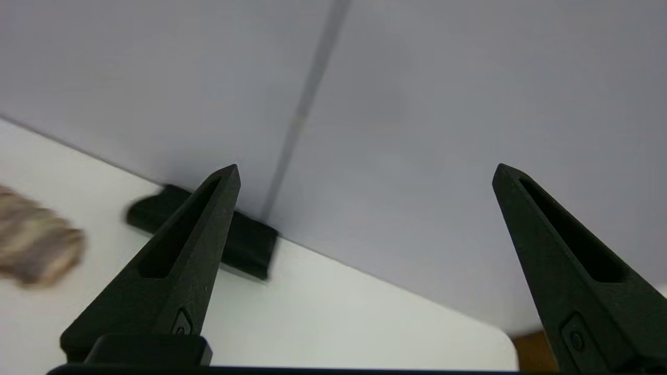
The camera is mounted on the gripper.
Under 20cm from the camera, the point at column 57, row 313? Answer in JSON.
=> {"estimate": false}
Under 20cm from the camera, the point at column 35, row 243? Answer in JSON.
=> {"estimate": false}
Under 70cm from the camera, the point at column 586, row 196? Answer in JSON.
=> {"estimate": true}
